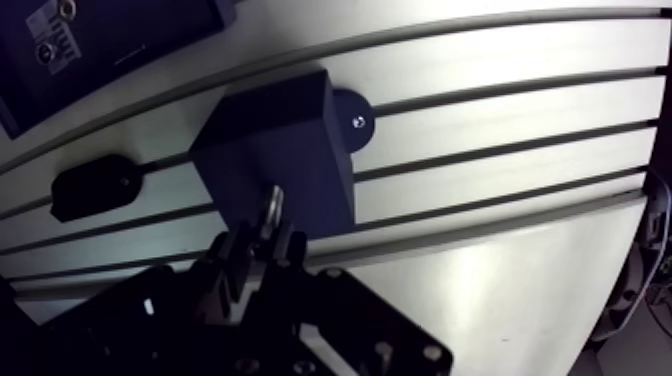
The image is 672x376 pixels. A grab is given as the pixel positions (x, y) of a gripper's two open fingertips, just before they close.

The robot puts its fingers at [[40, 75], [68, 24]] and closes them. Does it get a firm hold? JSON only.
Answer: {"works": true}

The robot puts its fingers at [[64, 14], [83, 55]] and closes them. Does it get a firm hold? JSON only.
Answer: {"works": false, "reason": "misses"}

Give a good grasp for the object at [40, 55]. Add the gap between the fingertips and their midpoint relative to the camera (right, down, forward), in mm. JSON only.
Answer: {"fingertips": [[43, 26], [61, 72]], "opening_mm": 38, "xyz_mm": [-200, -106, 204]}

